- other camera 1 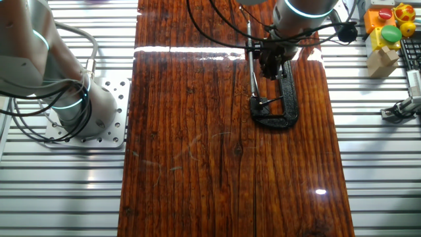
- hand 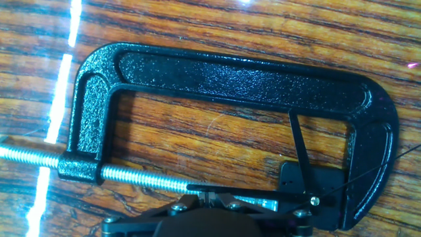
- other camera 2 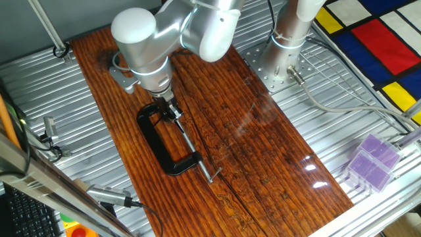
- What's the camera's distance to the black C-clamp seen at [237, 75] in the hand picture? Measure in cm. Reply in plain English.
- The range from the camera to the black C-clamp seen at [237, 75] in the hand picture is 27.1 centimetres.
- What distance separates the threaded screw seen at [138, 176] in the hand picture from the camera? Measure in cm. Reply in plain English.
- The depth of the threaded screw seen at [138, 176] in the hand picture is 27.3 centimetres.
